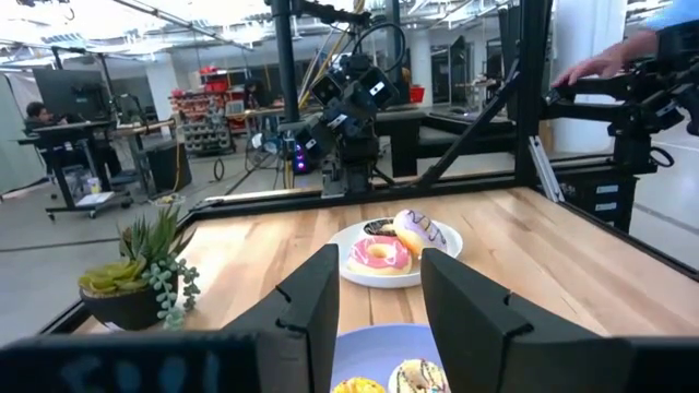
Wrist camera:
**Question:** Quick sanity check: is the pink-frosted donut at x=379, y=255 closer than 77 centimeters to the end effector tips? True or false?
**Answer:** true

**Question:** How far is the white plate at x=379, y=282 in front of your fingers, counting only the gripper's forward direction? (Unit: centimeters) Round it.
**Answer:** 23

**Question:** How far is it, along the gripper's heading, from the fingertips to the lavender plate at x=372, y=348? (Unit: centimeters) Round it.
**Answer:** 13

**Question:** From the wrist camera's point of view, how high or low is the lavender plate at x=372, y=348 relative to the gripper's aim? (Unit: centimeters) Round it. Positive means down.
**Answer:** 16

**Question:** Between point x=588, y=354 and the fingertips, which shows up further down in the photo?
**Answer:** point x=588, y=354

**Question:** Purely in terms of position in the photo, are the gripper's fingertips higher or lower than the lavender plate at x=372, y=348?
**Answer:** higher

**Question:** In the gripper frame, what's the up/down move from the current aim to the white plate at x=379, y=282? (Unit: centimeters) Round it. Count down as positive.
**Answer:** 16

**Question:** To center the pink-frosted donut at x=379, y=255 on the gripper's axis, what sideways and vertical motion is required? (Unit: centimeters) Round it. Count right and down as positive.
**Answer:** [2, 15]

